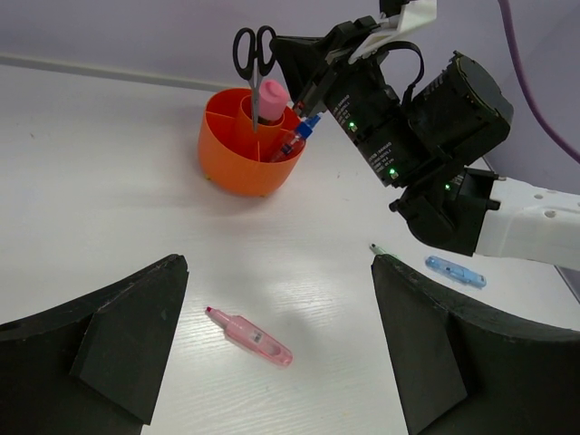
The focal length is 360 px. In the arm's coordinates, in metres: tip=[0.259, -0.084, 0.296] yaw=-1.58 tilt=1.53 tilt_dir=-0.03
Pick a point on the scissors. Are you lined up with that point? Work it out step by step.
Scissors: at (255, 54)
Going straight down, the gripper lands at: (191, 392)
Offset right in the picture ≈ -0.007 m, after correcting for the viewing angle (in raw pixels, the point is right of the landing spot)
Offset up in the picture ≈ 0.300 m
Picture right, in the arm's axes = (cos(yaw), sin(yaw)) = (cos(-1.58), sin(-1.58)) = (-0.009, -1.000)
Picture up, in the arm's axes = (-sin(yaw), cos(yaw)) = (1.000, -0.009)
Move = offset right · picture right + offset up · picture up = -0.007 · (-0.009, -1.000) + 0.300 · (1.000, -0.009) = (0.300, 0.004) m
New position = tip + move = (0.259, -0.084) + (0.300, 0.004) = (0.559, -0.080) m
Distance to move = √(0.300² + 0.004²) = 0.300 m
Lined up (within 0.02 m)? 0.300 ≥ 0.02, so no
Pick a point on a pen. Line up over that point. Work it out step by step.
Pen: at (294, 140)
Going straight down, the gripper lands at: (191, 392)
Offset right in the picture ≈ 0.078 m
Offset up in the picture ≈ 0.306 m
Picture right, in the arm's axes = (cos(yaw), sin(yaw)) = (cos(-1.58), sin(-1.58)) = (-0.009, -1.000)
Picture up, in the arm's axes = (-sin(yaw), cos(yaw)) = (1.000, -0.009)
Move = offset right · picture right + offset up · picture up = 0.078 · (-0.009, -1.000) + 0.306 · (1.000, -0.009) = (0.305, -0.081) m
New position = tip + move = (0.259, -0.084) + (0.305, -0.081) = (0.564, -0.165) m
Distance to move = √(0.305² + (-0.081)²) = 0.316 m
Already lined up (within 0.02 m)? 0.316 ≥ 0.02, so no
